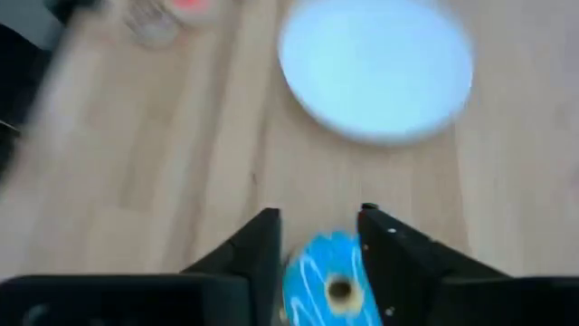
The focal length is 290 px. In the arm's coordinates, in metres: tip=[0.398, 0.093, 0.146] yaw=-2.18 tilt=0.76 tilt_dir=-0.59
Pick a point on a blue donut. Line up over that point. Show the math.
Blue donut: at (330, 282)
Where the gripper would land: (308, 249)
Offset right in the image ~ 0.014 m
Offset up in the image ~ -0.022 m
Image right, in the arm's axes = (cos(yaw), sin(yaw)) = (cos(-2.18), sin(-2.18)) = (-0.572, -0.820)
Image up, in the arm's axes = (-sin(yaw), cos(yaw)) = (0.820, -0.572)
Move = offset right * image right + offset up * image up = 0.014 * (-0.572, -0.820) + (-0.022) * (0.820, -0.572) = (-0.026, 0.001) m
Target = tip + move = (0.398, 0.093) + (-0.026, 0.001) = (0.372, 0.094) m
Distance to move = sqrt((-0.026)**2 + 0.001**2) = 0.026 m
Lined up before the move (within 0.02 m)? 0.026 >= 0.02, so no
